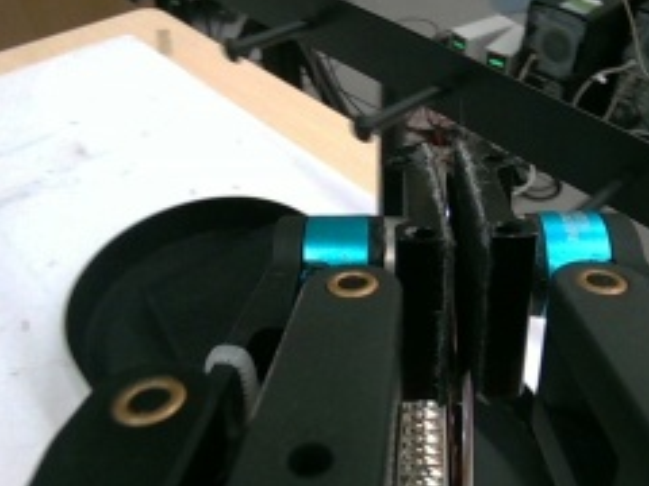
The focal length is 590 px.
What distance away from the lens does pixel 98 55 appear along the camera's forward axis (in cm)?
60.7

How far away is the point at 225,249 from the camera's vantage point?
1.296 ft

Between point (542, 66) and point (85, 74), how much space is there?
1.20 metres

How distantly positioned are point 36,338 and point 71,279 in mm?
45

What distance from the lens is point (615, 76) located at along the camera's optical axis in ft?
4.79

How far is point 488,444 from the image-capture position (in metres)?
0.29

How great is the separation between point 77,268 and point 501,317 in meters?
0.36

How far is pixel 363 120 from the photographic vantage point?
0.571 feet

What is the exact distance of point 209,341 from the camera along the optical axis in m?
0.32

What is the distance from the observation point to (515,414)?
0.29 meters

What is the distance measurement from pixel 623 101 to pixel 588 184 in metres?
1.56

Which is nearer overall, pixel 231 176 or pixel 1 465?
pixel 1 465

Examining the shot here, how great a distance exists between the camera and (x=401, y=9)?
216.0 centimetres

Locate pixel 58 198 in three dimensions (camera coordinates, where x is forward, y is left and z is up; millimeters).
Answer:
(448, 190, 33)

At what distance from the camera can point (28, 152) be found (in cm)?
49.2

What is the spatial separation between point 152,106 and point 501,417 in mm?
398

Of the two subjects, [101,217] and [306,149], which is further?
[306,149]

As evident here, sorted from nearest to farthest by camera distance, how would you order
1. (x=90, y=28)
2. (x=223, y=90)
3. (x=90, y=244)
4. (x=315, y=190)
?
(x=90, y=244) < (x=315, y=190) < (x=223, y=90) < (x=90, y=28)

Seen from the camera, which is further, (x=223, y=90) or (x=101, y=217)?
(x=223, y=90)

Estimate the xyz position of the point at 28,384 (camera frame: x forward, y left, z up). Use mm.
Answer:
(336, 156, -76)

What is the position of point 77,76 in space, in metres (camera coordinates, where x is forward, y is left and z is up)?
(0.578, 0.230, 0.157)

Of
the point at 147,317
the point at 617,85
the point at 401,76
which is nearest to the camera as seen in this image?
the point at 401,76

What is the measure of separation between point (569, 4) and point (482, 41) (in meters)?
0.34
